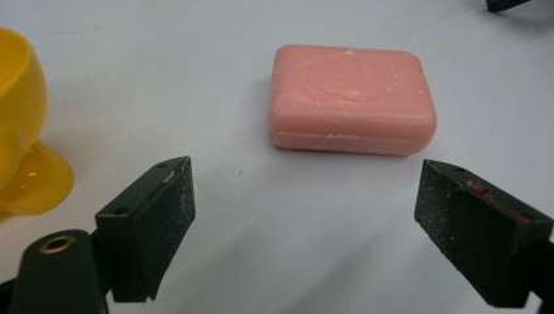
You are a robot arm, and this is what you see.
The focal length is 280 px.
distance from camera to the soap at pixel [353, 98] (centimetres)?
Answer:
The soap at pixel [353, 98] sits about 12.7 cm away.
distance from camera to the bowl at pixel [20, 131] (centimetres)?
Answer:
The bowl at pixel [20, 131] sits about 9.5 cm away.
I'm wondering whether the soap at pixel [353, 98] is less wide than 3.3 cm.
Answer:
no
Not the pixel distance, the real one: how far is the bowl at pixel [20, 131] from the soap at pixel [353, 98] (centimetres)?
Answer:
Somewhere around 12.6 cm.
